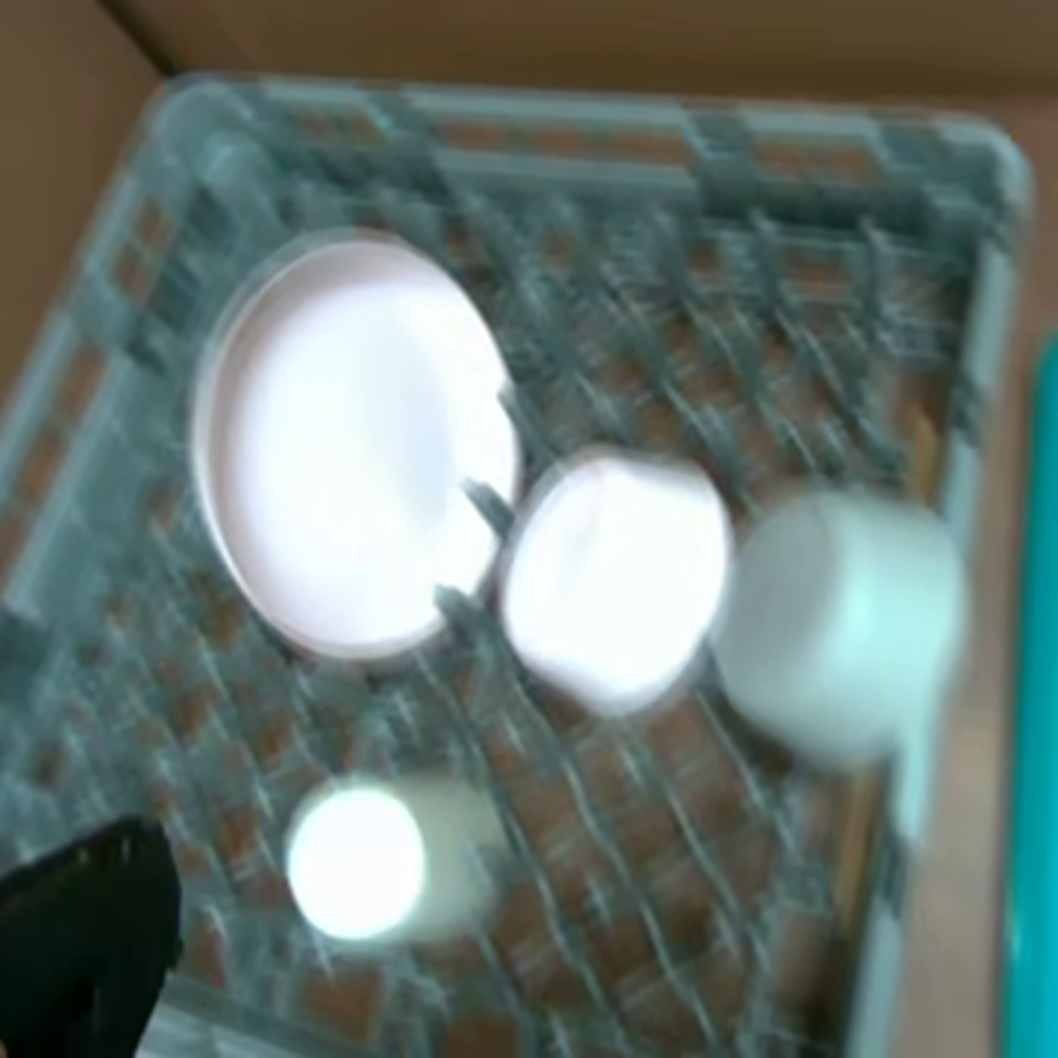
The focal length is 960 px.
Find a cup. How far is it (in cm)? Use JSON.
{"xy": [841, 636], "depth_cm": 35.2}
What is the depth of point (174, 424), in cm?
58.3
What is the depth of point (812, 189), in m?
0.51
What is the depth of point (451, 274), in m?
0.58
